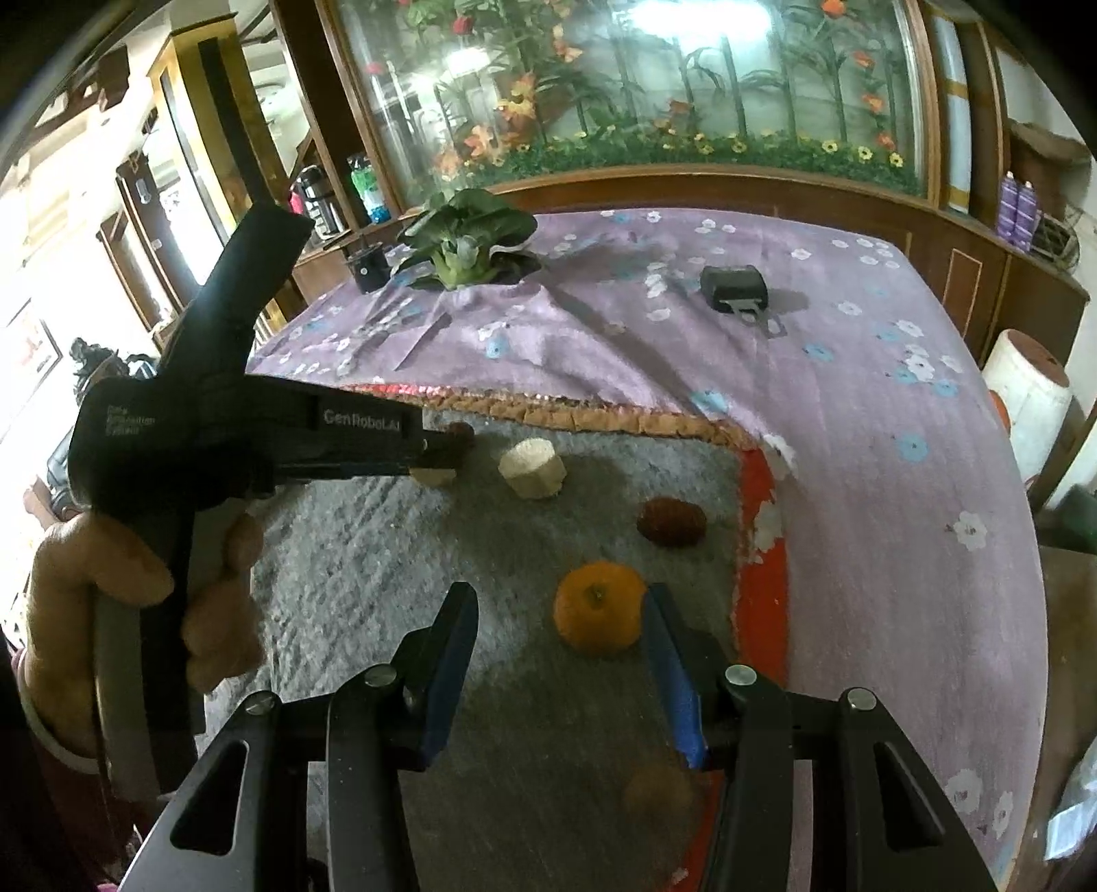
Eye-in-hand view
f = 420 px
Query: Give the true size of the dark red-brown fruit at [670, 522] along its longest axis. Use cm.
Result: 3 cm
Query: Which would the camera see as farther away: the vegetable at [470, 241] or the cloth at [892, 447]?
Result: the vegetable
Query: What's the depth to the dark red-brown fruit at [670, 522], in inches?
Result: 6 in
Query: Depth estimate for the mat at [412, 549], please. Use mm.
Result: 199 mm
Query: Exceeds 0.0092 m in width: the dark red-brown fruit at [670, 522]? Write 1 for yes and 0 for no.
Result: 1
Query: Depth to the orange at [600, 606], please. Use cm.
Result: 13 cm
